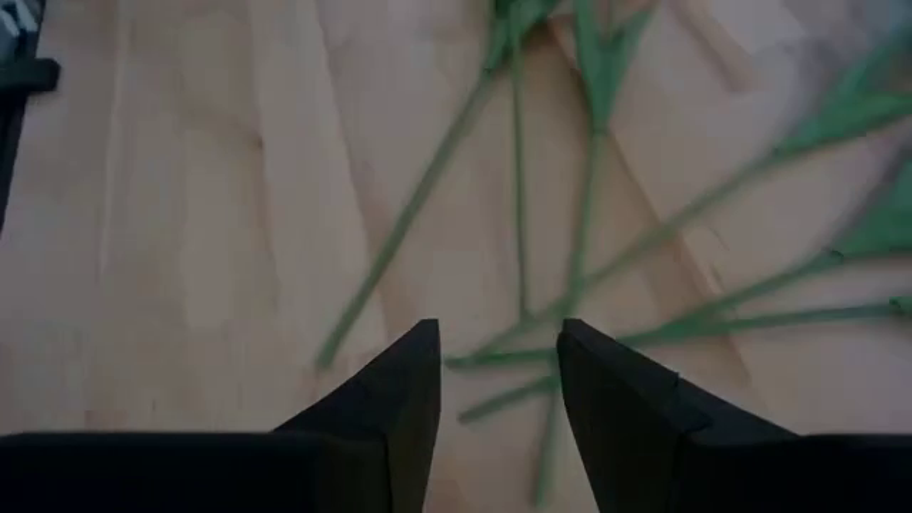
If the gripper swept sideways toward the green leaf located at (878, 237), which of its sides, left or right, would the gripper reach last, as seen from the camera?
Right
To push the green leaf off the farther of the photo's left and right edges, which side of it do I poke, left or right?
Right
